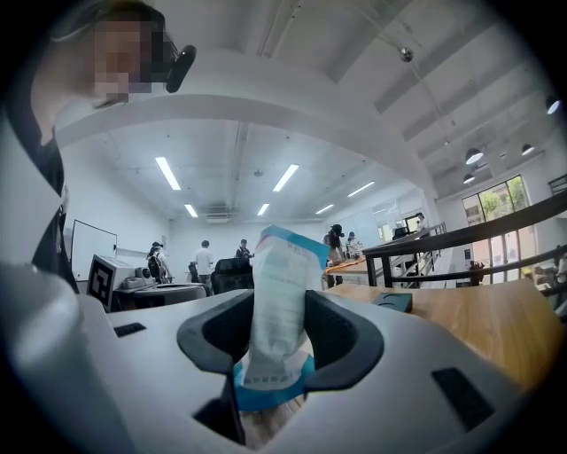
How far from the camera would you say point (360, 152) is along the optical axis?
149.0cm

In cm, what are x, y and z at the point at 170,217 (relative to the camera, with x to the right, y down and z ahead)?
(-523.1, -44.4, 519.0)

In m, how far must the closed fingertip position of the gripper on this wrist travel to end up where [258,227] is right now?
6.810

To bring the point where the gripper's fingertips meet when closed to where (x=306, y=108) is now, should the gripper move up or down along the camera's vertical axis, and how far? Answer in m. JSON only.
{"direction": "up", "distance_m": 1.132}

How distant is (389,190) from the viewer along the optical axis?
4602 millimetres

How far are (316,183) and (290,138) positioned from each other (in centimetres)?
273.2

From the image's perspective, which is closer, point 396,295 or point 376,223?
point 396,295

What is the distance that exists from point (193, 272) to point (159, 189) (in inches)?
138.58

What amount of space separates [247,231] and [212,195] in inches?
102.13

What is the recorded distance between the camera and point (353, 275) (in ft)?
4.736

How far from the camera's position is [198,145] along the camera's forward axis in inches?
96.06

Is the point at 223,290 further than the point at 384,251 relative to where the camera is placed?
Yes

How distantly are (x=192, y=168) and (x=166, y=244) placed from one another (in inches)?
158.91

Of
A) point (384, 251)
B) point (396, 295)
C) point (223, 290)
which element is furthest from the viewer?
point (223, 290)

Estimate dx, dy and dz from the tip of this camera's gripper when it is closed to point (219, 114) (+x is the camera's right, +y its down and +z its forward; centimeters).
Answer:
(-50.0, -95.3, 72.2)

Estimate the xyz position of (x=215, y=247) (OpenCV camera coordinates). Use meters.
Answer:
(-3.113, 0.962, 5.830)

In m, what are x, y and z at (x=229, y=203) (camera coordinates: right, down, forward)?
(-2.282, -1.008, 5.437)

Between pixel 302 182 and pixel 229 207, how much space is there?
3410mm

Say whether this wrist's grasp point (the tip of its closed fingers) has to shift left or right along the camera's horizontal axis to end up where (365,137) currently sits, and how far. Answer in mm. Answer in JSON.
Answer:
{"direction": "right", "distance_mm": 1056}

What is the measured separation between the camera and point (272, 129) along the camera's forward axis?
2.651 m

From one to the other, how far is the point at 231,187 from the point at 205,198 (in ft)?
4.049

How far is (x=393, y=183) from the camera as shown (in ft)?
14.471

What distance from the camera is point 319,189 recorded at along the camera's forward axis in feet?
19.420

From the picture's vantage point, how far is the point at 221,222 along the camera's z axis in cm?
601.9

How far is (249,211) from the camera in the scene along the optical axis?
6655 mm

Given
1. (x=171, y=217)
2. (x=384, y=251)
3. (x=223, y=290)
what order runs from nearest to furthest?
(x=384, y=251), (x=223, y=290), (x=171, y=217)

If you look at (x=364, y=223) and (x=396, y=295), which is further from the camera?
(x=364, y=223)
